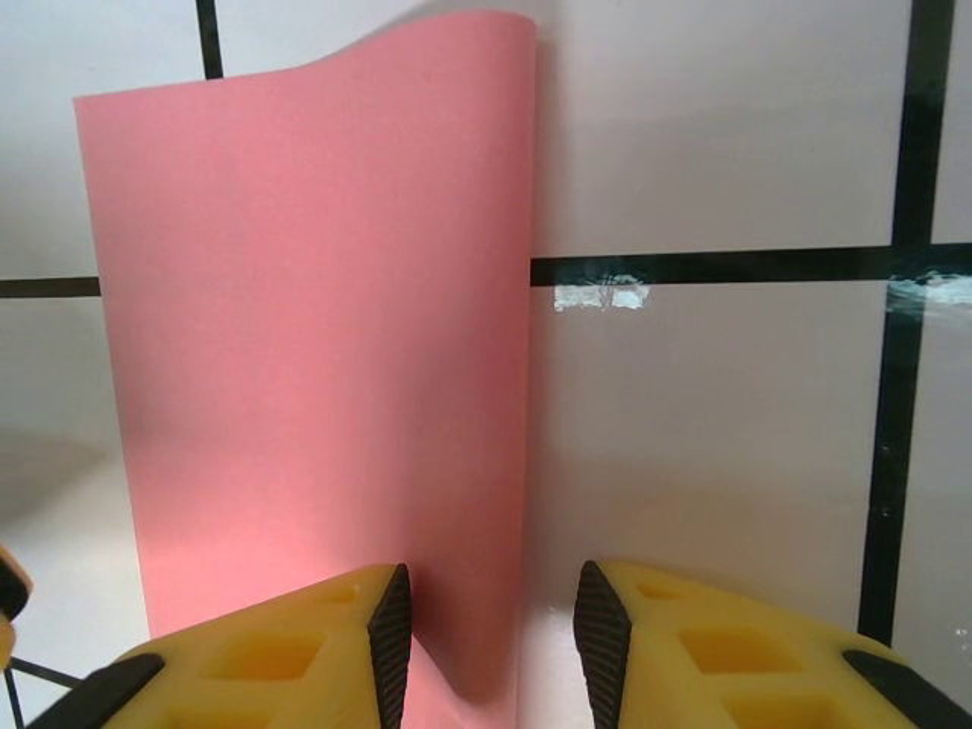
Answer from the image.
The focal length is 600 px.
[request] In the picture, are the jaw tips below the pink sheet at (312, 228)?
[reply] yes
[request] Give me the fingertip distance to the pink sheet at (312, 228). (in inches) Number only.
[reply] 2.5
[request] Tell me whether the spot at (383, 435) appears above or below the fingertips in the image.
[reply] above
